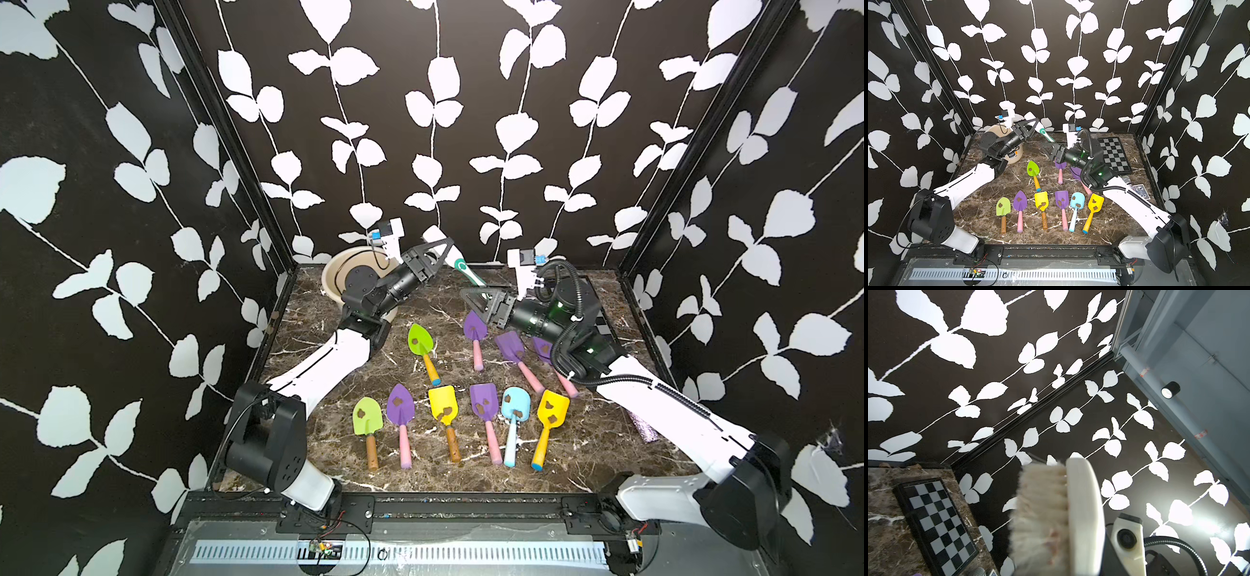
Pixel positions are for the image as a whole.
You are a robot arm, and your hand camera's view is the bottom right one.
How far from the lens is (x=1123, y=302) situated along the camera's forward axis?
0.58 metres

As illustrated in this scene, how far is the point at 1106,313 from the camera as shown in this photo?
57.1cm

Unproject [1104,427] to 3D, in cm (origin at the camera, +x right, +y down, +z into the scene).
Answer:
(22.0, -2.7, 76.7)

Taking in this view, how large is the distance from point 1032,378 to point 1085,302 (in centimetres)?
29.2

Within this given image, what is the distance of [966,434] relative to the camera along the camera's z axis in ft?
2.16

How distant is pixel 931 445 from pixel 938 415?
0.501 feet

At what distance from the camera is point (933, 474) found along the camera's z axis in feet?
2.04

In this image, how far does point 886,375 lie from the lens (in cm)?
33.7

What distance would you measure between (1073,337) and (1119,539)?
0.58 metres

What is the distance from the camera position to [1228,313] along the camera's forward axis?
4.919 ft

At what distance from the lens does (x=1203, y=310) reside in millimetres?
1646

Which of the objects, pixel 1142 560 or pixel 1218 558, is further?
pixel 1218 558

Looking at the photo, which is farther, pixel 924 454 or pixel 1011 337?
pixel 924 454

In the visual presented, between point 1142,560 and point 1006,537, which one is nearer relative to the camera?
point 1142,560

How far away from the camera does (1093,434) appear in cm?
76.5

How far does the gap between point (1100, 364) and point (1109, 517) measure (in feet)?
2.25

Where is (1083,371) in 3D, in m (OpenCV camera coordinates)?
(0.125, -0.297, 0.812)
